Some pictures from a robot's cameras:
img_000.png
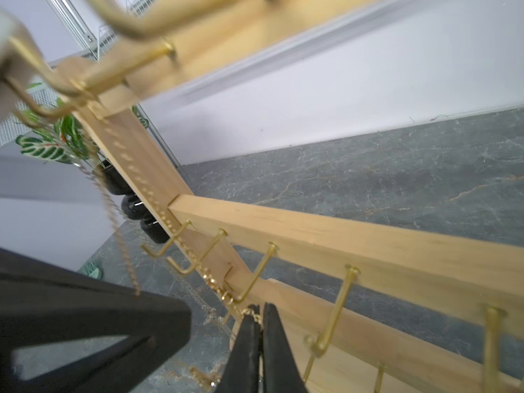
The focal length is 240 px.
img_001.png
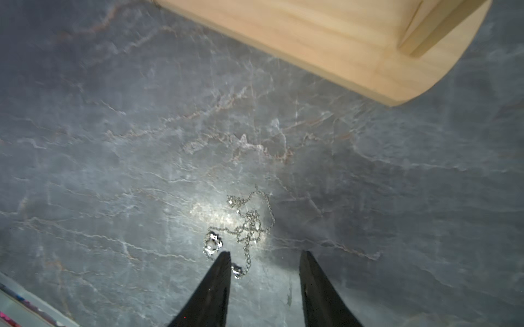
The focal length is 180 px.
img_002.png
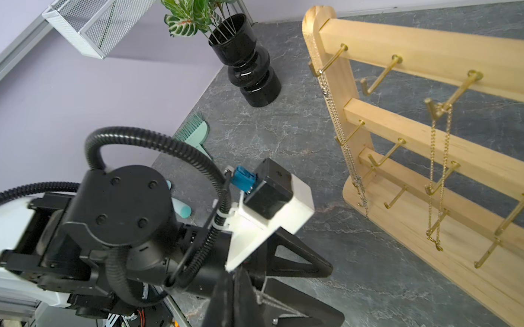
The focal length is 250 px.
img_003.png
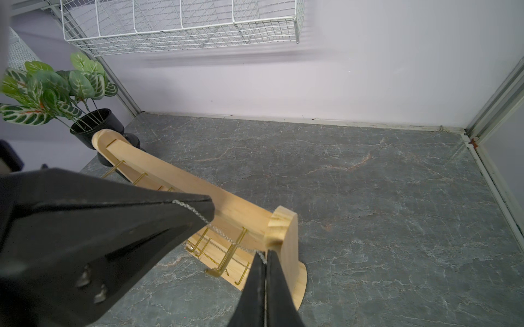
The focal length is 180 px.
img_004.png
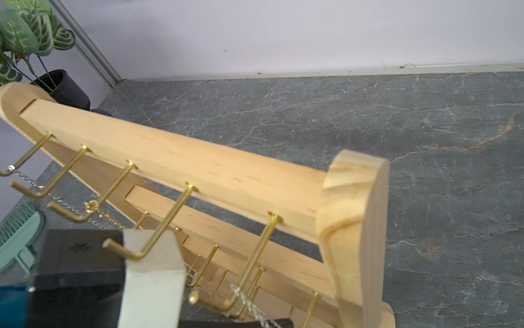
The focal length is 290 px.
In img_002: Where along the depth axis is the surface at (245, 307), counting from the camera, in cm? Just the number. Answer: 8.0
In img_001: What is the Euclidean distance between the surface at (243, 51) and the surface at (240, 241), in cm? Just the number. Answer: 12.9
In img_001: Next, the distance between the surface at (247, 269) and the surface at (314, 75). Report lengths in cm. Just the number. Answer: 13.4
